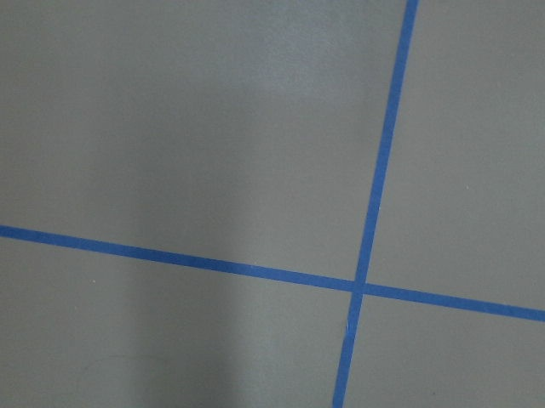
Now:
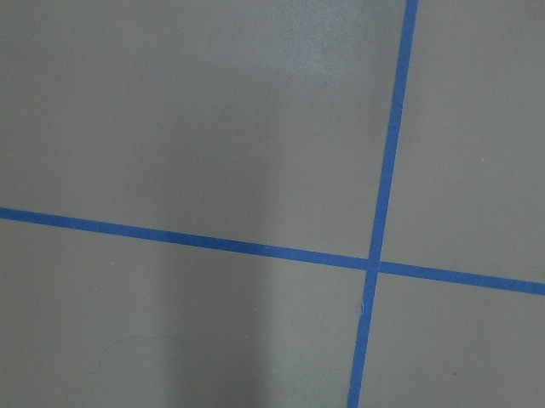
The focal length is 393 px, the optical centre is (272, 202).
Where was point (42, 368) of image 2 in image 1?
[18, 385]
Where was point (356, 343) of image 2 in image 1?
[339, 364]
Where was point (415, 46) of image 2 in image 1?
[407, 75]
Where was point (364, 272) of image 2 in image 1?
[349, 294]
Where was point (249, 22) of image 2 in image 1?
[245, 42]
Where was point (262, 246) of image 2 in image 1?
[250, 266]
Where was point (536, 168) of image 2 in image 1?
[517, 198]
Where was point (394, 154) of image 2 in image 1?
[383, 179]
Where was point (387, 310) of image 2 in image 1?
[371, 332]
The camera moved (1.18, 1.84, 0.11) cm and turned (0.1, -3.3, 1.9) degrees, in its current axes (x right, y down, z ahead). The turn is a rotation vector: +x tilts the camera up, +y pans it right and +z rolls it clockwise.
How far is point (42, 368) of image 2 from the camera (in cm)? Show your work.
In image 1: (18, 385)
Lens distortion: small
With the camera's turn undone = (18, 385) rotated by (-0.1, 3.3, -1.9) degrees = (55, 387)
Parallax in y = 387 − 368 = 19 px
Pixels from centre = 387 − 202 = 185 px
Depth = (focal length × move down − pixels from centre × move ahead) / parallax = (393 × 1.84 − 185 × 0.11) / 19 = (723.12 − 20.35) / 19 = 702.77 / 19 = 37.0 cm
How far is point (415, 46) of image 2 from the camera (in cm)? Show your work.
In image 1: (407, 75)
Lens distortion: small
With the camera's turn undone = (407, 75) rotated by (-0.1, 3.3, -1.9) degrees = (428, 68)
Parallax in y = 68 − 46 = 22 px
Pixels from centre = 68 − 202 = -134 px
Depth = (focal length × move down − pixels from centre × move ahead) / parallax = (393 × 1.84 − (-134) × 0.11) / 22 = (723.12 − (-14.74)) / 22 = 737.86 / 22 = 33.5 cm
